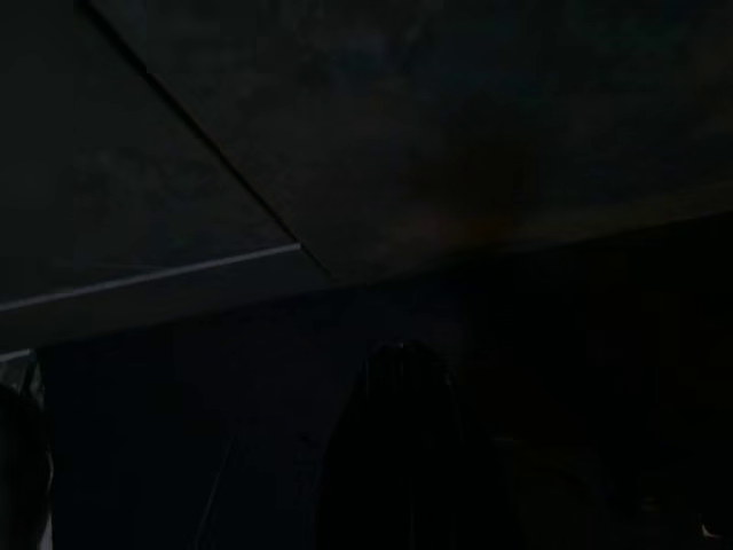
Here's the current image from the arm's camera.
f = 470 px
The depth of the spot at (223,265) is 340 mm.
Out of the spot at (635,149) and the spot at (164,281), the one further from the camera is the spot at (164,281).
The spot at (229,367) lies at roughly 591 mm from the camera.
